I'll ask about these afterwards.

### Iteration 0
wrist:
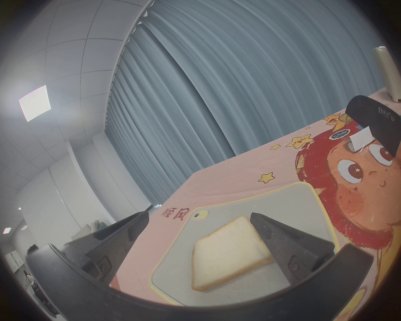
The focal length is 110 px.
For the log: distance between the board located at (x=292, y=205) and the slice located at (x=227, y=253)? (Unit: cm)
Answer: 11.0
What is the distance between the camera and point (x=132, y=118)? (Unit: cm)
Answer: 156.2
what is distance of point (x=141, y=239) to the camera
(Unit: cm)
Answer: 25.5

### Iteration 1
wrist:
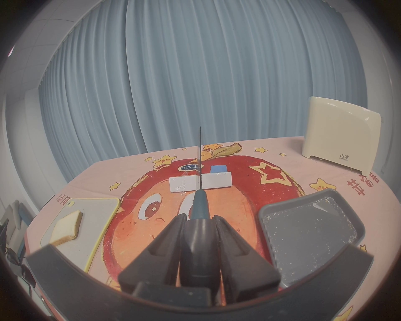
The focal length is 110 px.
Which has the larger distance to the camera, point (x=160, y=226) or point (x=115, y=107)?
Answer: point (x=115, y=107)
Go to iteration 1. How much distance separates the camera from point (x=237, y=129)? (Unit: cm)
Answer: 83.4
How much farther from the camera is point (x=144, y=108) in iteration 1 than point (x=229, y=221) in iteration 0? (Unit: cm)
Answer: 64.0
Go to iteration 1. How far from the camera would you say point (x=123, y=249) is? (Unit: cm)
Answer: 10.3
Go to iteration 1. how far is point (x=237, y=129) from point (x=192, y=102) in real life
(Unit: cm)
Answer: 41.6
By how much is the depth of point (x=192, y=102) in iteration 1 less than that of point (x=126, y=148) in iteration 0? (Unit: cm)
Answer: 141.9
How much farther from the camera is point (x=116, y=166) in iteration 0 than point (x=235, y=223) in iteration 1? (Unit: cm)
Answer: 257.1
